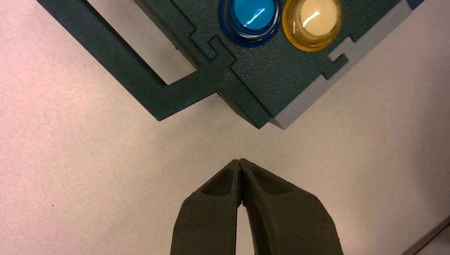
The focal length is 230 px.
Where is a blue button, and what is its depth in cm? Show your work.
Position in the image: (253, 10)
Edge pixels: (235, 15), (274, 15)
Apparent size = 274 − 235 = 39 px
Real size ≈ 1.9 cm
Depth = focal length × real size ÷ apparent size = 230 × 1.9 ÷ 39 = 11.2 cm
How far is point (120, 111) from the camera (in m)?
0.20
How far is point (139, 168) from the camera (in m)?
0.21
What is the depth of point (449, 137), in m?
0.25
